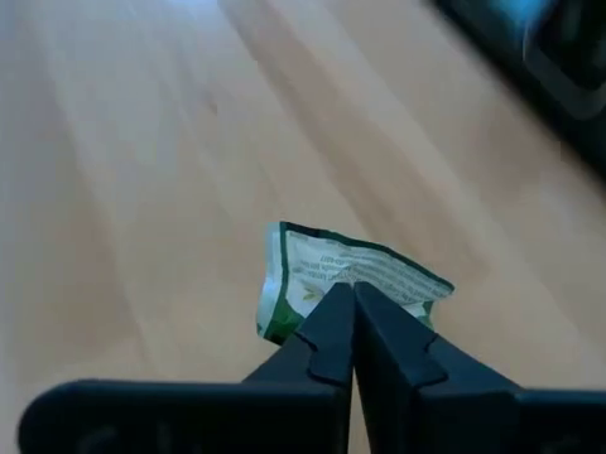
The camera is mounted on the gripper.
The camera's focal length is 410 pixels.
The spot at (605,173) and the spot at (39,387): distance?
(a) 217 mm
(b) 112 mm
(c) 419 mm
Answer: a
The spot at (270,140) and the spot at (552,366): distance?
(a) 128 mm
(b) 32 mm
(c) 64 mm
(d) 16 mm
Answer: a
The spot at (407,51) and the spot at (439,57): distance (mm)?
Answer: 15 mm
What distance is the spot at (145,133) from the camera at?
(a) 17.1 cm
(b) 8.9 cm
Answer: a
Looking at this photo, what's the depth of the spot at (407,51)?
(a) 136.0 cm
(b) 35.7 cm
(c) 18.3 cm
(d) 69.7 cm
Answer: c
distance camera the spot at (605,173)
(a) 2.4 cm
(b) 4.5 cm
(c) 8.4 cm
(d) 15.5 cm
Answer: d
